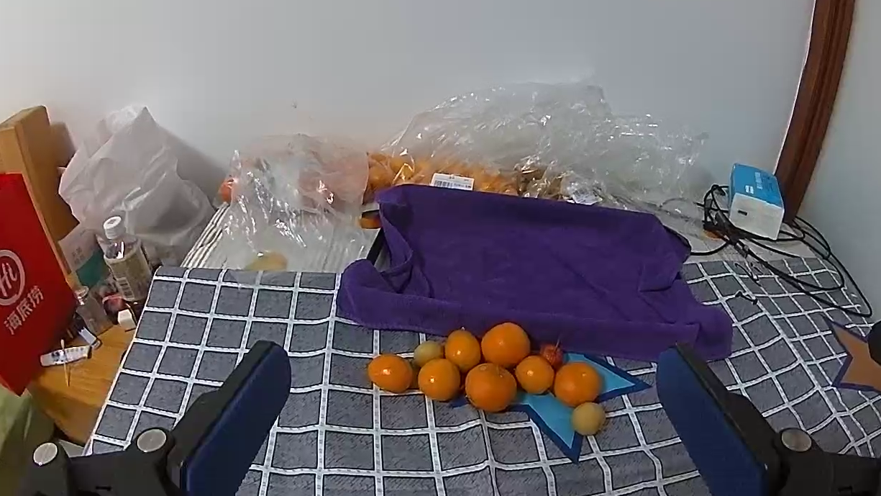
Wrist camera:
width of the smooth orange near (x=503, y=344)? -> Around 4 cm
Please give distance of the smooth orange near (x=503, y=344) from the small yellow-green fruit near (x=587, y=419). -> Around 9 cm
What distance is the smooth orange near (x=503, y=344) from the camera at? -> Around 35 cm
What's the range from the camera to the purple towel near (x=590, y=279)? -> Around 47 cm
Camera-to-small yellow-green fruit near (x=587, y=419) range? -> Around 31 cm
